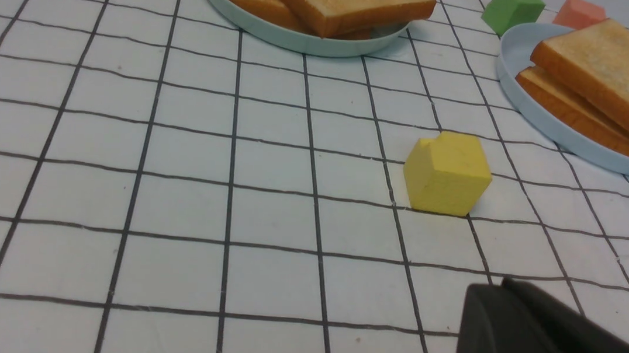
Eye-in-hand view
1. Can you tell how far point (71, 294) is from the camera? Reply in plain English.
Depth: 22.2 cm.
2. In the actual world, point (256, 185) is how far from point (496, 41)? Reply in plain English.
Roughly 31.6 cm.
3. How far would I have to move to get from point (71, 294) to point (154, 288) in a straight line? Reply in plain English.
3.4 cm
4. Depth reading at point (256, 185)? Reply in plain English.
Maybe 29.4 cm.
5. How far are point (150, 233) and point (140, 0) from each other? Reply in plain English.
Around 21.5 cm.
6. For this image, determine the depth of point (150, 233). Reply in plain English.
I'd say 25.4 cm.
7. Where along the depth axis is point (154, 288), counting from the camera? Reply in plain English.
It's about 23.5 cm away.
